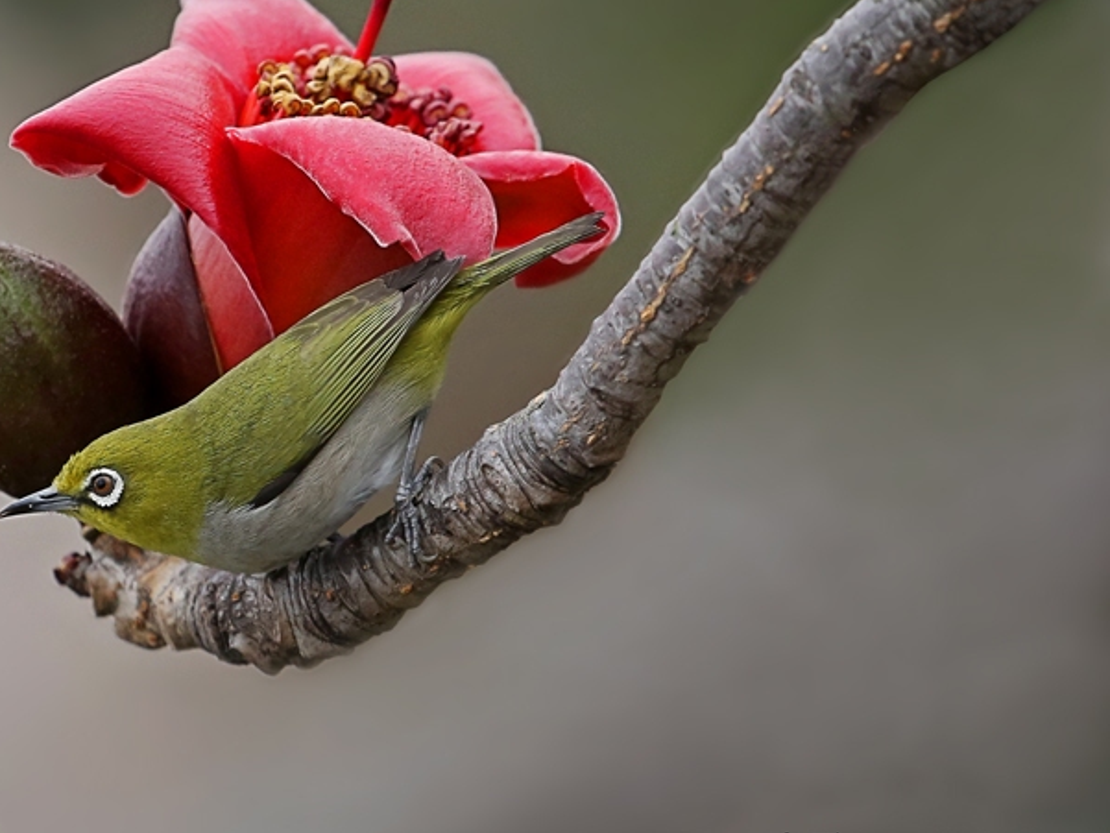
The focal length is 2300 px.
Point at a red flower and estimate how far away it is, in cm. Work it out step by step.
Location: (301, 169)
Edges: (13, 141), (606, 185)
Size in the image = sqrt((606 - 13)^2 + (185 - 141)^2) = 595 px
True size: about 8.7 cm
Distance from the camera = focal length * true size / size in the image = 2300 * 8.7 / 595 = 33.6 cm
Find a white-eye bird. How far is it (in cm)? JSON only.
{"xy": [292, 423], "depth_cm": 37.0}
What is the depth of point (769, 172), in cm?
27.6
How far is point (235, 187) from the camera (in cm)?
32.6
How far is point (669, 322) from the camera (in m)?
0.291
